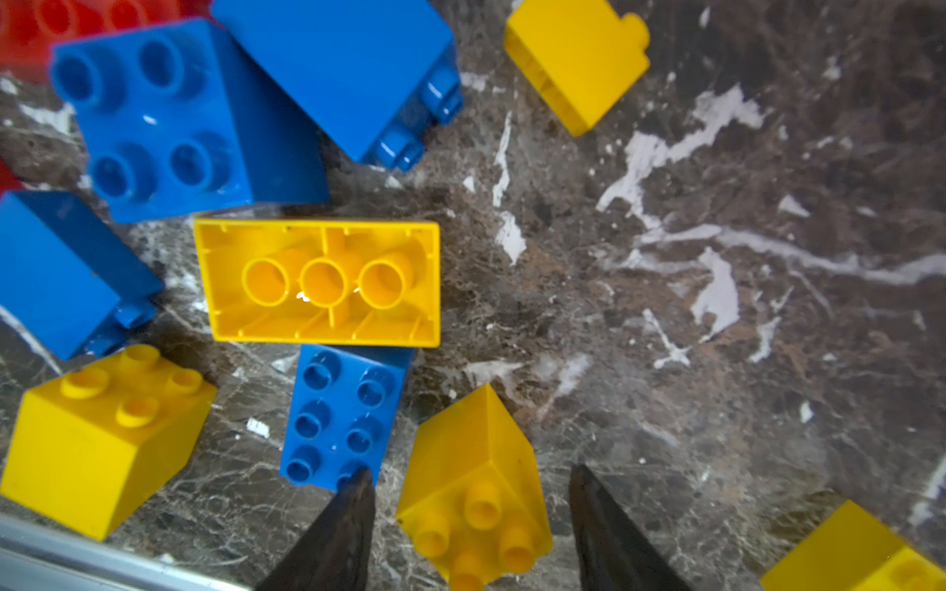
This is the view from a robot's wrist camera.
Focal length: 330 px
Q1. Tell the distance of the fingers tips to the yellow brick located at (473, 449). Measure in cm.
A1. 1.2 cm

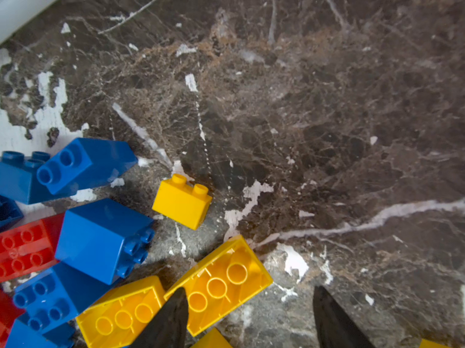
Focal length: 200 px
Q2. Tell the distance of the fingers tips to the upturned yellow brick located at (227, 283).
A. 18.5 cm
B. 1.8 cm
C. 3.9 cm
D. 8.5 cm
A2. C. 3.9 cm

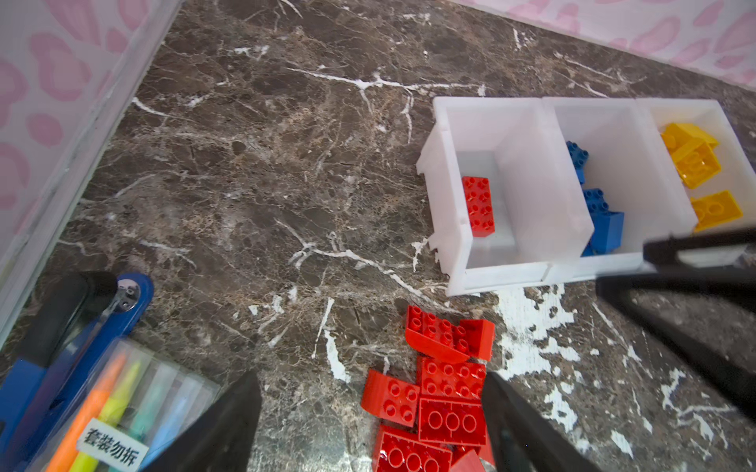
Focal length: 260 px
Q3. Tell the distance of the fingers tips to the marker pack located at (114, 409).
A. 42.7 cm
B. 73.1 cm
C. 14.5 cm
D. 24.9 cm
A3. D. 24.9 cm

